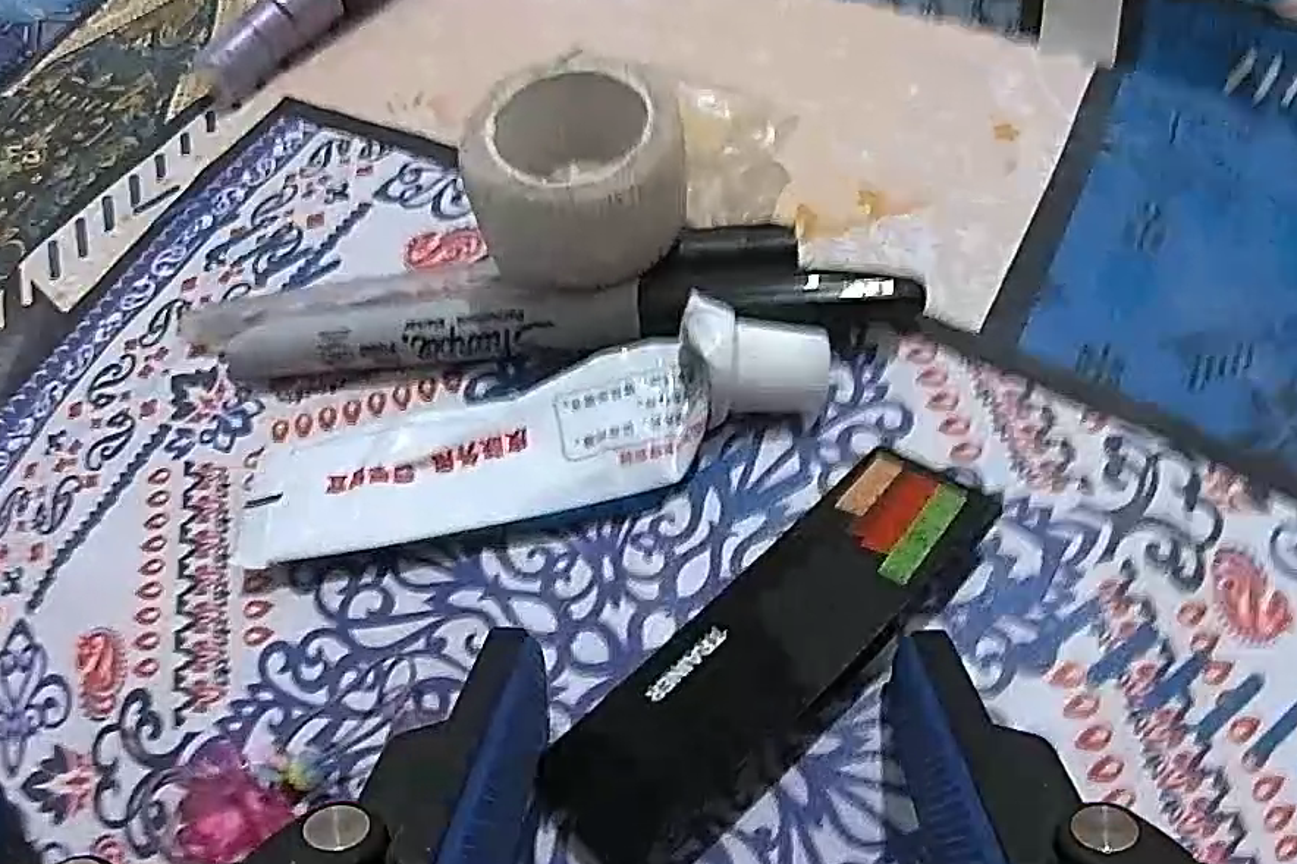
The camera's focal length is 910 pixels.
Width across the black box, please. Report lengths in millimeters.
24
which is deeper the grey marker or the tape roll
grey marker
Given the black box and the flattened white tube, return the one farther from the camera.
flattened white tube
